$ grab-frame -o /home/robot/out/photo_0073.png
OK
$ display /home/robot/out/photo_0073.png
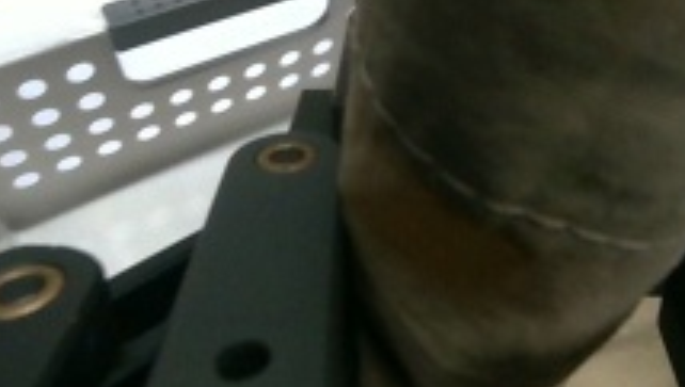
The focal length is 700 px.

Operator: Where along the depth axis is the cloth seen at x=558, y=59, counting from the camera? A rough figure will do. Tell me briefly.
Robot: The depth is 5 cm.
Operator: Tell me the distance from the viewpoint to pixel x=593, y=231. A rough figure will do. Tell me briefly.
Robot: 6 cm from the camera.
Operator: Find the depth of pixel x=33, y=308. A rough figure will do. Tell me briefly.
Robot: That's 7 cm.
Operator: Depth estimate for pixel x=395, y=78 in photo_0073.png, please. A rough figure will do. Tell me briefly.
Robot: Looks like 6 cm.
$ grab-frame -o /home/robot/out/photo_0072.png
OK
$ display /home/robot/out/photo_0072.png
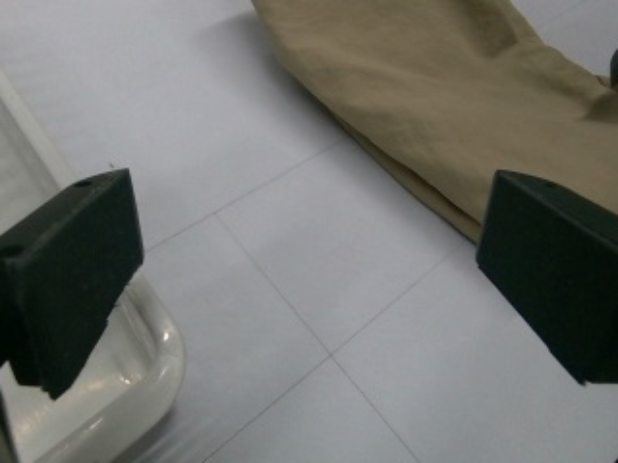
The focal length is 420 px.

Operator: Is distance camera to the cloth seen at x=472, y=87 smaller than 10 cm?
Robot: No.
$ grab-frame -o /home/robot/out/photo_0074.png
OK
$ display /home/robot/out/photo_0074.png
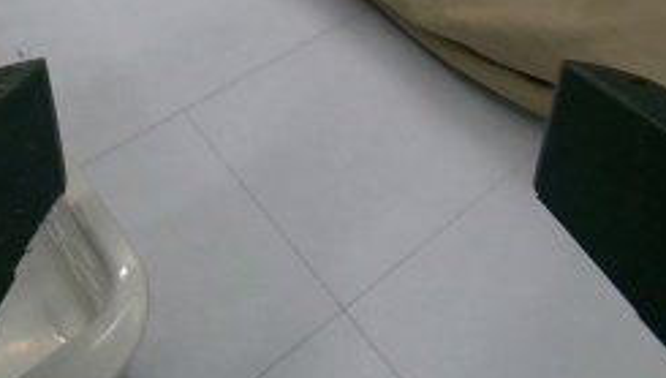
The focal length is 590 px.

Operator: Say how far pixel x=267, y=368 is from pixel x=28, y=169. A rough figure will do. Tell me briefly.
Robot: 11 cm or so.
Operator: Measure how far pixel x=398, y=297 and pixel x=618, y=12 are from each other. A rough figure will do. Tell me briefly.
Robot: It's about 13 cm.
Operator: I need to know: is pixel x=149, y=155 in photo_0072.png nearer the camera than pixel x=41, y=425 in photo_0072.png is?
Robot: No.
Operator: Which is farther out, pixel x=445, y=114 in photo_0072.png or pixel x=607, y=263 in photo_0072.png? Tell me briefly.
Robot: Pixel x=445, y=114 in photo_0072.png, it's more distant.
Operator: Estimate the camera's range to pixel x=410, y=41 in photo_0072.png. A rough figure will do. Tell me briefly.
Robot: About 25 cm from the camera.
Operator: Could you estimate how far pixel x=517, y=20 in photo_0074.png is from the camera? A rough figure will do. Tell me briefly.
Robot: 22 cm from the camera.
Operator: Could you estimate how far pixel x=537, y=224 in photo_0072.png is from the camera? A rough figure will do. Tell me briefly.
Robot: 8 cm from the camera.
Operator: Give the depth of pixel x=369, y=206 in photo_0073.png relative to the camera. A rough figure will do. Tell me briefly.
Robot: It's about 7 cm away.
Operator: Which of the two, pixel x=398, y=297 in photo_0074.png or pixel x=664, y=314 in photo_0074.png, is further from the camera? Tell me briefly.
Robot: Looks like pixel x=398, y=297 in photo_0074.png.
